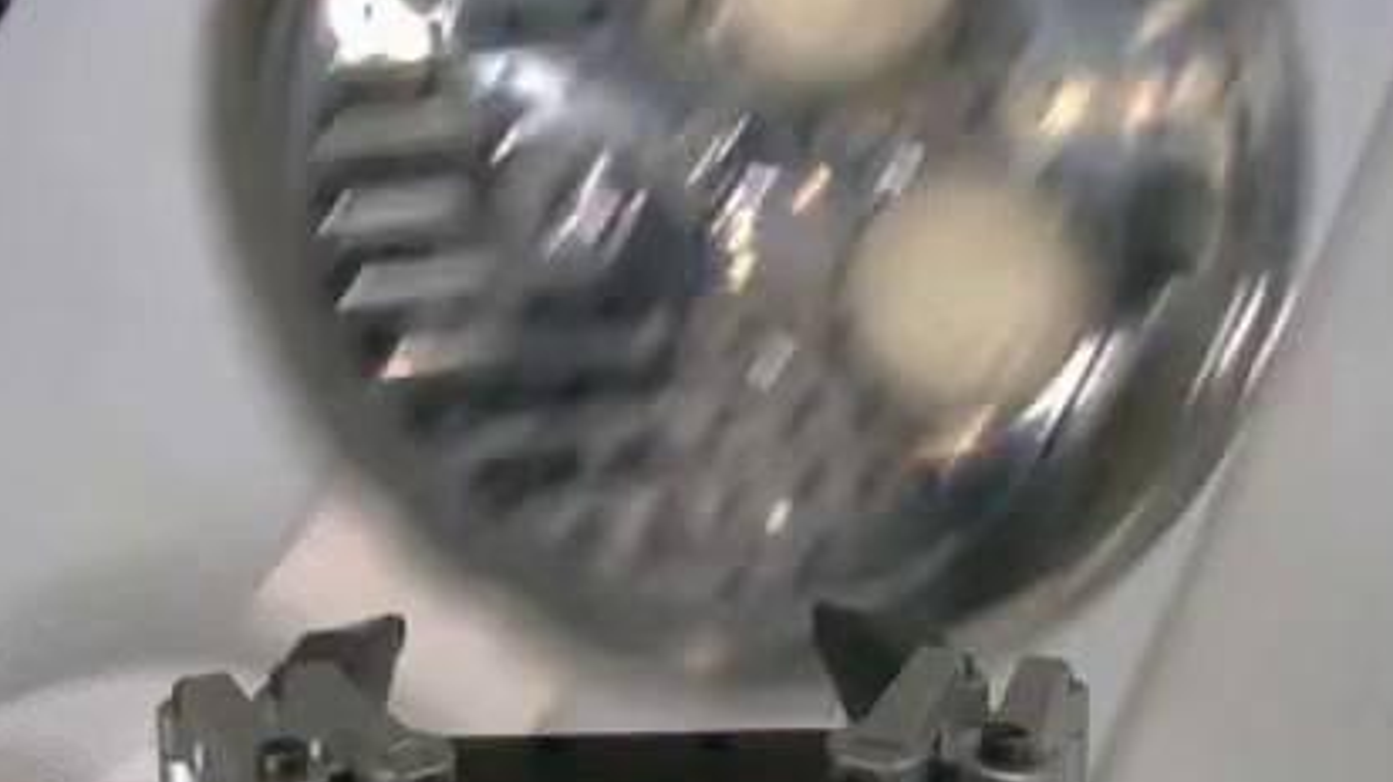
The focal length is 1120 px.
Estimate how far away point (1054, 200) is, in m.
0.35
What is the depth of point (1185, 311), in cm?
32.0
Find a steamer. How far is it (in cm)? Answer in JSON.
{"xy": [510, 264], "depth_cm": 34.2}
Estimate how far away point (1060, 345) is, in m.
0.32
